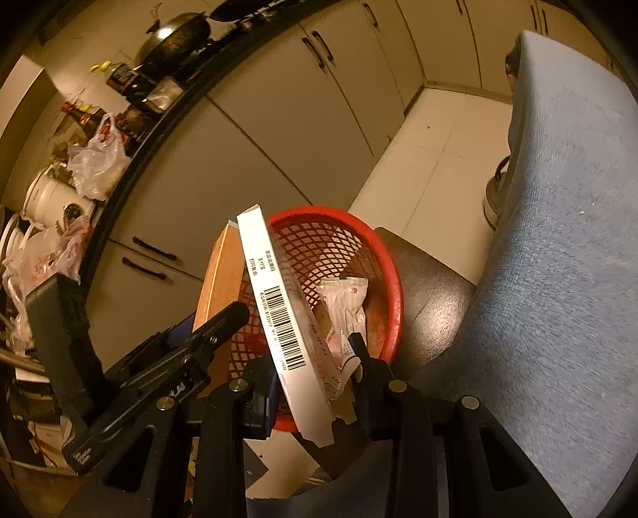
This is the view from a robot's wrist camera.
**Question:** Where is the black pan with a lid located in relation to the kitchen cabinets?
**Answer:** The lidded pan is on the dark countertop above the cabinets.

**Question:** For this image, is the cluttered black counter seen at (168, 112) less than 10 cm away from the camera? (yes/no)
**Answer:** no

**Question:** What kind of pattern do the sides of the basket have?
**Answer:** A lattice of small holes

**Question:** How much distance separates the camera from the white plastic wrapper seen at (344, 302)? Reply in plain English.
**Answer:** It's roughly 33 cm from the lens.

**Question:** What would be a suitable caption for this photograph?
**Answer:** A gripper is positioned around a white box in a red basket in a kitchen.

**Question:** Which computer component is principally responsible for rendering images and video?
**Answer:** The graphics processing unit

